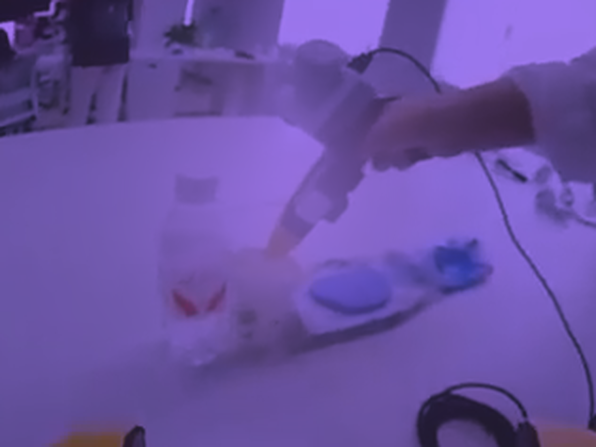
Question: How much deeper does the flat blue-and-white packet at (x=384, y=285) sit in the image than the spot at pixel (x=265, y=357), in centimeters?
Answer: 12.1 centimeters.

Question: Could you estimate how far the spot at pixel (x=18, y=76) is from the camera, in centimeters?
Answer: 209.2 centimeters.

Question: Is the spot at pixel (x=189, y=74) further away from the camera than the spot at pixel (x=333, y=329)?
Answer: Yes.

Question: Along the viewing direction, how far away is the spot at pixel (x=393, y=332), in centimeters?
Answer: 43.1 centimeters.

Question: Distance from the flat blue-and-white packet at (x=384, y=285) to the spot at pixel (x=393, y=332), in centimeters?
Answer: 7.6 centimeters.

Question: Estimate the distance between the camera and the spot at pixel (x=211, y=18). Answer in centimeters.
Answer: 555.6 centimeters.

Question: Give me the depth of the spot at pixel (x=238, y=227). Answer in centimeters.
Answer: 59.4 centimeters.

